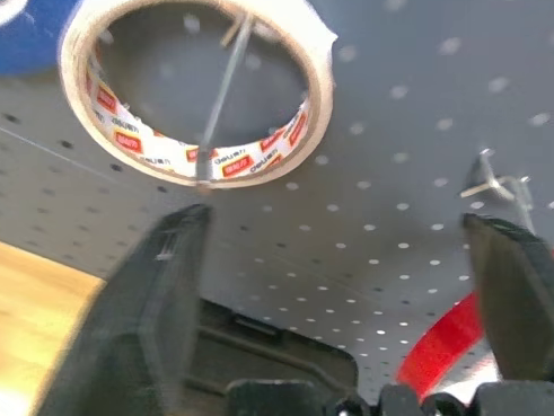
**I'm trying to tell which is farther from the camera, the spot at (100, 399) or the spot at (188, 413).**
spot at (188, 413)

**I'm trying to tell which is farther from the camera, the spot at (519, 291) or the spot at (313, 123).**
spot at (313, 123)

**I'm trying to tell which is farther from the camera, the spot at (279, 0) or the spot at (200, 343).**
spot at (200, 343)

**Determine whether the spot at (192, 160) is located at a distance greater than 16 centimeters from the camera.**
Yes

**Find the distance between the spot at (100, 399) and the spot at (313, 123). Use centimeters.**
12.4

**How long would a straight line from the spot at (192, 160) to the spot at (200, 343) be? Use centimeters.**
16.5

